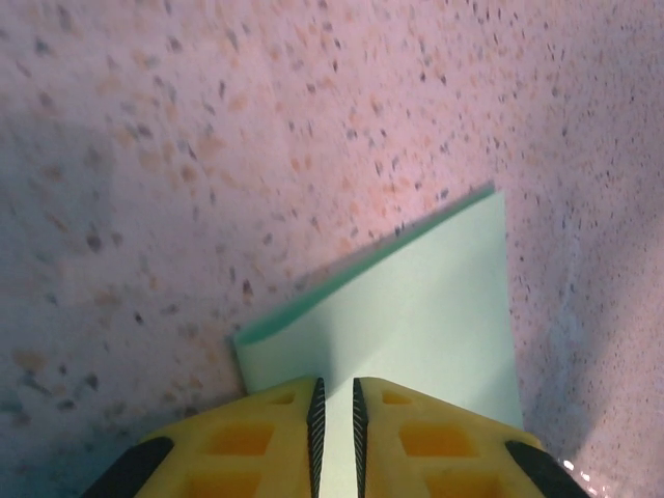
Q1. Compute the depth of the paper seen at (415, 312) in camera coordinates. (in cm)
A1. 11.4

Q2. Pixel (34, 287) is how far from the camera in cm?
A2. 6.0

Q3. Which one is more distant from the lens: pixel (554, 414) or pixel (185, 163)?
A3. pixel (554, 414)

